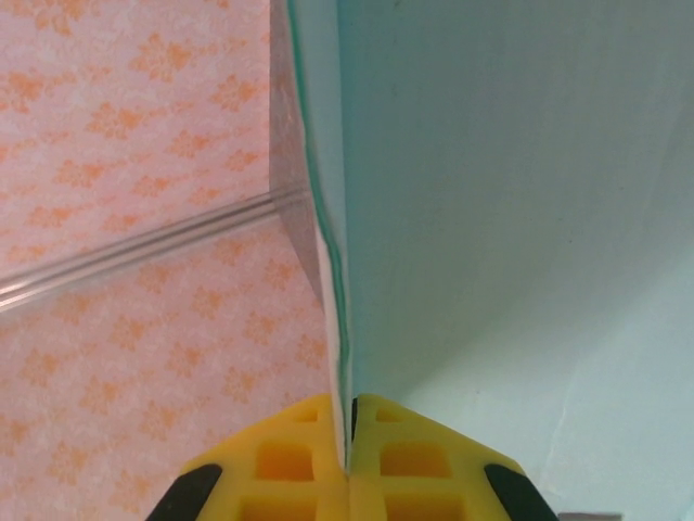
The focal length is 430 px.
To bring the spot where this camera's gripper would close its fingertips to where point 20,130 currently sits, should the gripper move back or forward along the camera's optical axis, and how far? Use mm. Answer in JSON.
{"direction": "forward", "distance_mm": 293}

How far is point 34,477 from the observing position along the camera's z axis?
56.7cm

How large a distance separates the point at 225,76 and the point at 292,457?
43.9 centimetres

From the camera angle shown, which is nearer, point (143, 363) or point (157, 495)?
point (157, 495)

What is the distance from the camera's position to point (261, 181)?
0.680 meters

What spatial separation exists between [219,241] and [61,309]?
0.255 meters

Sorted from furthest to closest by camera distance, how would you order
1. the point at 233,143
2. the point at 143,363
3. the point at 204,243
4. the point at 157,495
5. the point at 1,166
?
the point at 204,243 → the point at 143,363 → the point at 157,495 → the point at 233,143 → the point at 1,166

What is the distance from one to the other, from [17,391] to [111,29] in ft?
1.753

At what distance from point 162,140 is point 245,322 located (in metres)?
0.317

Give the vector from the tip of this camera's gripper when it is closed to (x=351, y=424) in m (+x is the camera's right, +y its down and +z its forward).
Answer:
(0.000, -0.005, -0.018)

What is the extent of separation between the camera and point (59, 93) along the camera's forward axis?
368 mm

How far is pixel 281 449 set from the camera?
7.1 cm

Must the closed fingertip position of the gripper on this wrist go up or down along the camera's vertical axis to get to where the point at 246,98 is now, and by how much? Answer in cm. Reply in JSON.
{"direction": "up", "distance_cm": 21.5}

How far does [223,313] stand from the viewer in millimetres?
684

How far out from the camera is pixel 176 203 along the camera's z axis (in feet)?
2.067

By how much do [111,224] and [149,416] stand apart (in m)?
0.284

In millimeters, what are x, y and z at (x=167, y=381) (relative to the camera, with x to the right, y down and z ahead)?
(-278, 188, 636)

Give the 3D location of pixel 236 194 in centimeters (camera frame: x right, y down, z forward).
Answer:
(-18.5, -10.0, 68.5)

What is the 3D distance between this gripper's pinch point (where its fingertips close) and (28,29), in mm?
378

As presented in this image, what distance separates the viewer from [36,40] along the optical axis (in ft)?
1.041

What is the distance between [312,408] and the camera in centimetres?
8.2

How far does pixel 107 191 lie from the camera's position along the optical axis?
0.529 metres

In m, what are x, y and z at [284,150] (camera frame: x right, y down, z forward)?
(-0.078, -0.124, 0.494)

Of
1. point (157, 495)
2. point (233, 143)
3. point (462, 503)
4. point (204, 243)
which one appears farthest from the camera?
point (204, 243)

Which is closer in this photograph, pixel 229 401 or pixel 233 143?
pixel 233 143

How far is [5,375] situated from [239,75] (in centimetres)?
54.3
